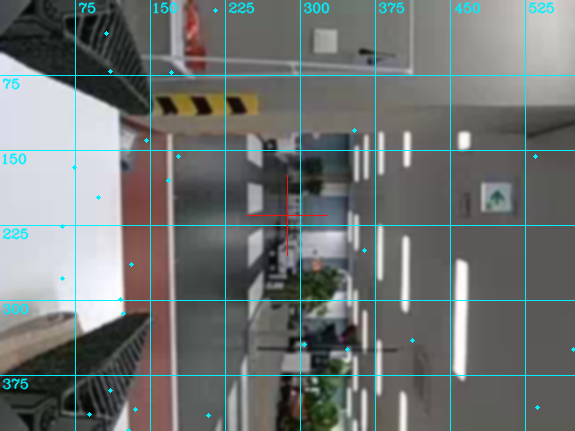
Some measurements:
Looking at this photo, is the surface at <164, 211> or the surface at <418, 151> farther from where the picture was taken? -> surface at <418, 151>
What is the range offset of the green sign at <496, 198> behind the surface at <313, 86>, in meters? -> 0.87
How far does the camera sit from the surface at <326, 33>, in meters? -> 2.04
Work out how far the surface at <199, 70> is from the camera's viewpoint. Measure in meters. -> 2.02
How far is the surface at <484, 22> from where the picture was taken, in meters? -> 1.97
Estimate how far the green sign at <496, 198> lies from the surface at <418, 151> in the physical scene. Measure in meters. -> 3.09
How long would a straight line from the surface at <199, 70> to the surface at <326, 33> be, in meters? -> 0.69
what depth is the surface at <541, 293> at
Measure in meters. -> 2.64
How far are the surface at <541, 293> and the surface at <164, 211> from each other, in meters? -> 2.82
